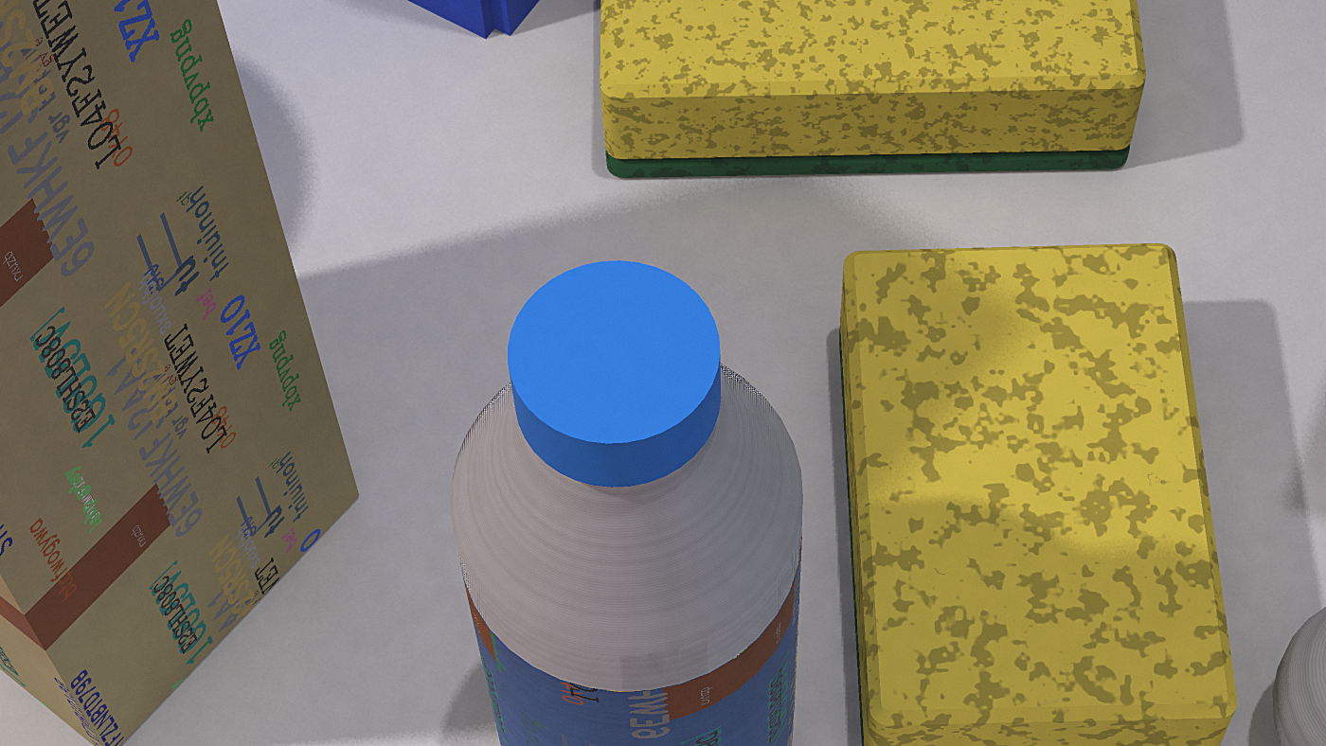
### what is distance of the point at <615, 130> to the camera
52.3 cm

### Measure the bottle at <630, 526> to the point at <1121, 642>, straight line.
12.4 cm

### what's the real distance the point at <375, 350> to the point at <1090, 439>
14.9 cm

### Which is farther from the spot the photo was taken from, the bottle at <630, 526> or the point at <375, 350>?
the point at <375, 350>

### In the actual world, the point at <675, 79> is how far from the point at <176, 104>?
16.1 cm

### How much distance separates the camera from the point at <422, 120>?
54.8 cm

